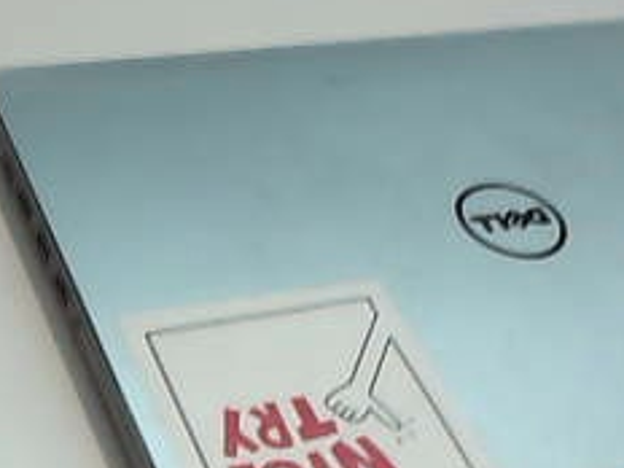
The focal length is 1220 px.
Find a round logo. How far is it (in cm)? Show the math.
Location: (517, 224)
Edge pixels: (456, 202), (565, 238)
Span in pixels = sqrt((565 - 456)^2 + (238 - 202)^2) = 115 px
Real span: about 4.0 cm
Distance from the camera = focal length * real span / span in pixels = 1220 * 4.0 / 115 = 42.4 cm
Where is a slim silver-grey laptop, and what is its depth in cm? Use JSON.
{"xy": [410, 299], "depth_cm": 39.4}
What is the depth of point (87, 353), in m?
0.371
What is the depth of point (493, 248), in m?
0.418
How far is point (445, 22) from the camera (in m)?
0.556
